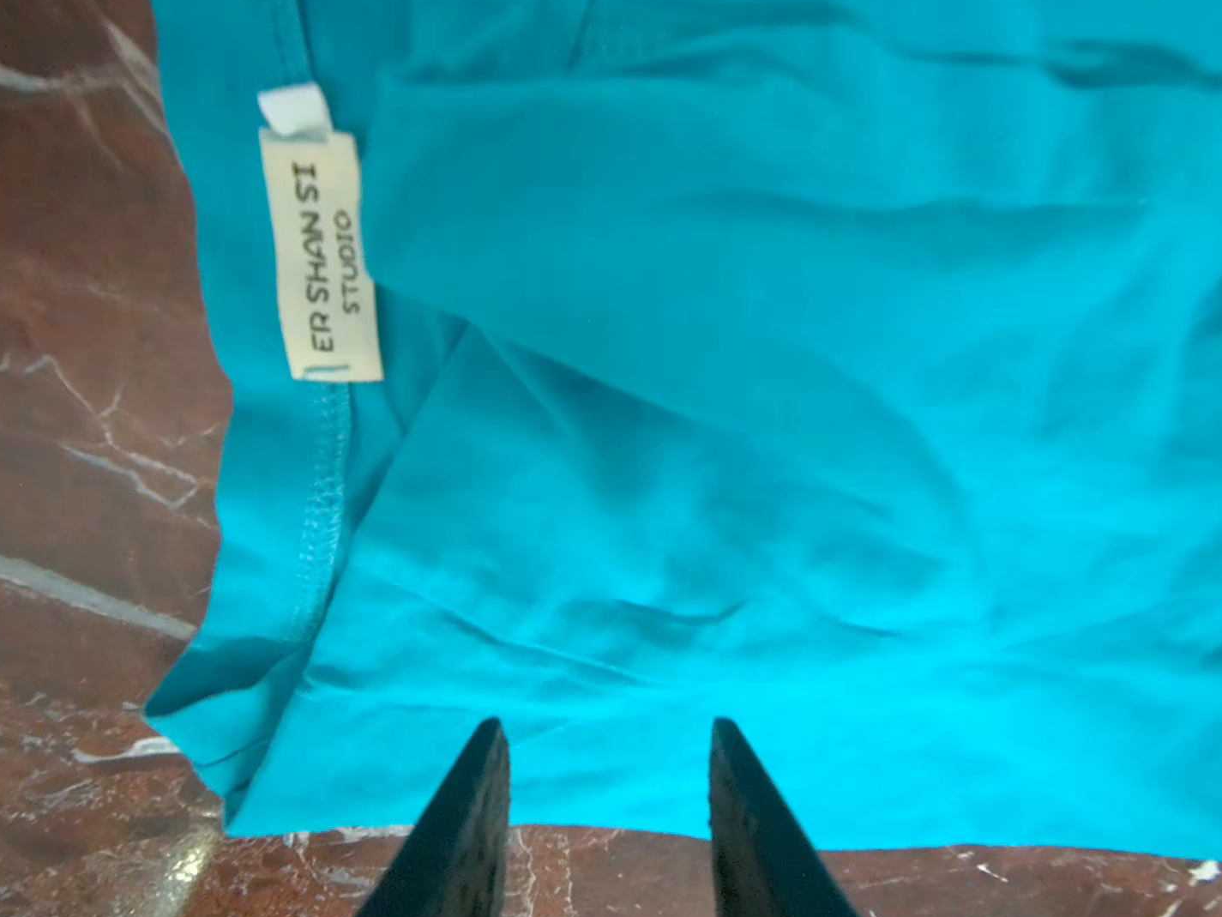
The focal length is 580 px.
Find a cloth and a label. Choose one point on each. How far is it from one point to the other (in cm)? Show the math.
Cloth: at (897, 243), depth ≈ 9.1 cm
Label: at (314, 185), depth ≈ 9.4 cm
Offset in the image plane ≈ 9.4 cm
Depth offset = 9.4 − 9.1 = 0.3 cm
Total distance = √(offset in the image plane² + depth offset²) = √(9.4² + 0.3²) = 9.4 cm
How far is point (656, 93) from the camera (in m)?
0.083
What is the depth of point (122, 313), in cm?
10.4
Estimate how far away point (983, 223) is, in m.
0.090
